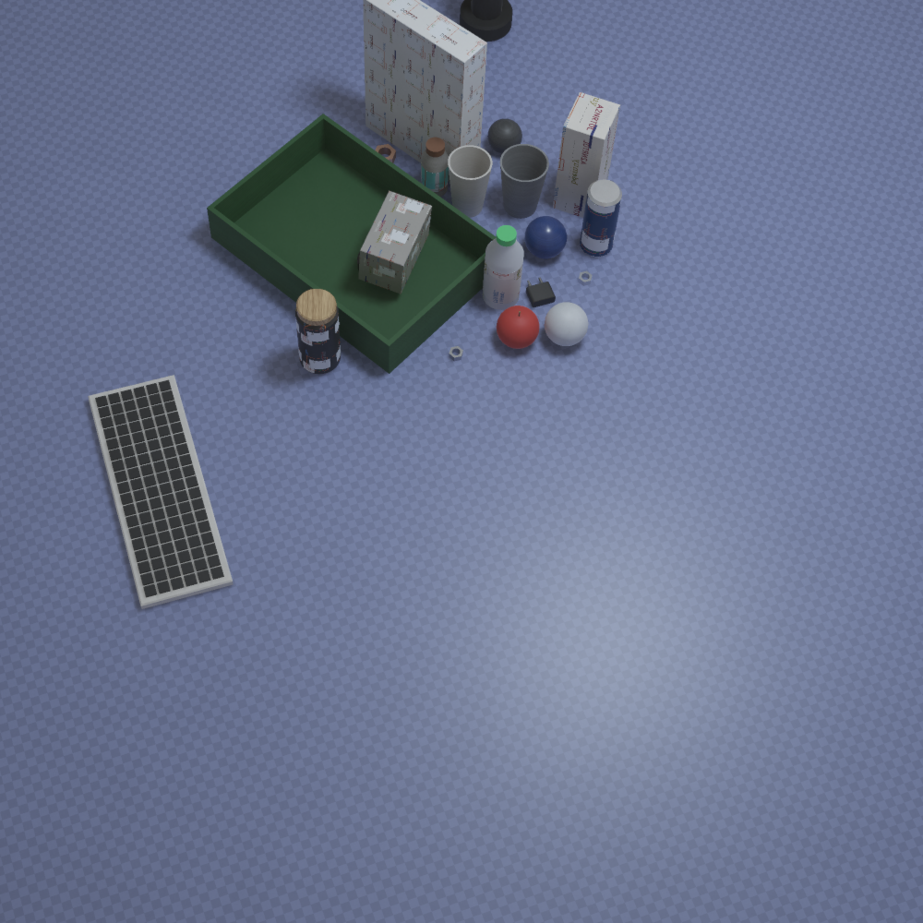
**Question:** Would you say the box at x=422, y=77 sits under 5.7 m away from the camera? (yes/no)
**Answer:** yes

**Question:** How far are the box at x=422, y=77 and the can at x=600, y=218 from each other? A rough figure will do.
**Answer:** 0.3 m

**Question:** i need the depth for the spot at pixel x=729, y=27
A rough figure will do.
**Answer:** 2.9 m

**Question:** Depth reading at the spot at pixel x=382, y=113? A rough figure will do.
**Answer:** 2.7 m

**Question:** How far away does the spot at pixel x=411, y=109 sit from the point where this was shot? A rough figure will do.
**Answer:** 2.7 m

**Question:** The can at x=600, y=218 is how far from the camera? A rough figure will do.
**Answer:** 2.6 m

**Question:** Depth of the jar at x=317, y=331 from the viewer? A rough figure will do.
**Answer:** 2.4 m

